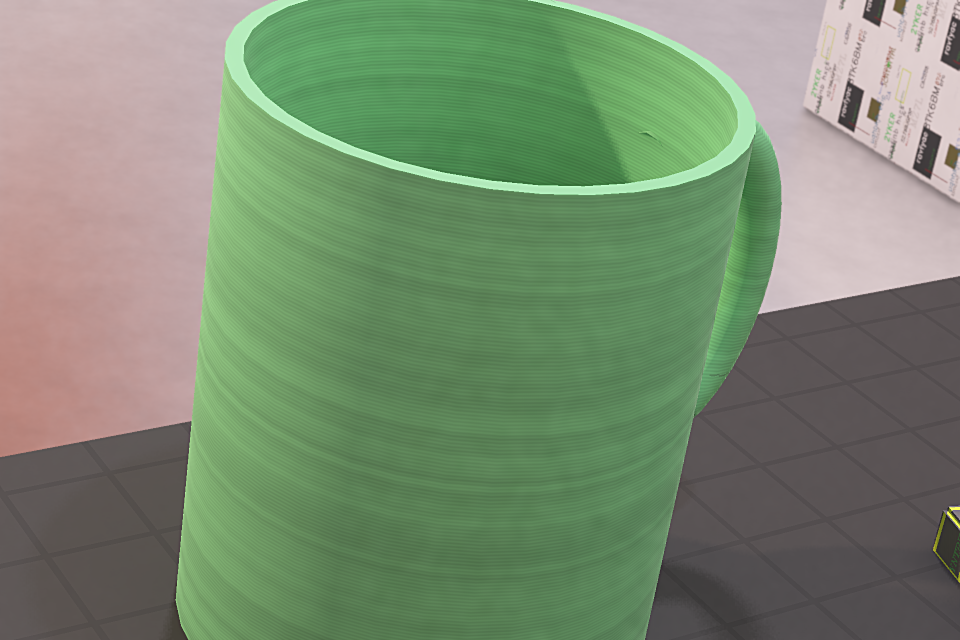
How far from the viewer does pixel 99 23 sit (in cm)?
289.5

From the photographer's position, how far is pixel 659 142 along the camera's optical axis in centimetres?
38.9

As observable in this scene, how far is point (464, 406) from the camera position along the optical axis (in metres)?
0.335

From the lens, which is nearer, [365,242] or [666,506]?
[365,242]

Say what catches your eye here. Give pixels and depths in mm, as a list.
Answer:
- mug (461, 318): 328 mm

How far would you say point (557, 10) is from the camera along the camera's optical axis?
0.393m

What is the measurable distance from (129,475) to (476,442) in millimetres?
118

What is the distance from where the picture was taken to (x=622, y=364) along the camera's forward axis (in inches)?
13.42

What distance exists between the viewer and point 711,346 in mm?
429

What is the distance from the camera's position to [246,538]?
363mm

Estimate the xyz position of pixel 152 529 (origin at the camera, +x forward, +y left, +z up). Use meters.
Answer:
(0.417, 0.064, -0.041)

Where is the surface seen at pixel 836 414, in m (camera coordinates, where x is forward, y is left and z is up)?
(0.496, -0.082, -0.022)

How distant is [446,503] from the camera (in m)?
0.344

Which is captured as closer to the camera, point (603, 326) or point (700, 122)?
point (603, 326)

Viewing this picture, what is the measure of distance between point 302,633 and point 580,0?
2946mm

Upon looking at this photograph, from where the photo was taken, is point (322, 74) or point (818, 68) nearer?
point (322, 74)

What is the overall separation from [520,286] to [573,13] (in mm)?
84

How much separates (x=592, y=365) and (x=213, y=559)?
0.081 m
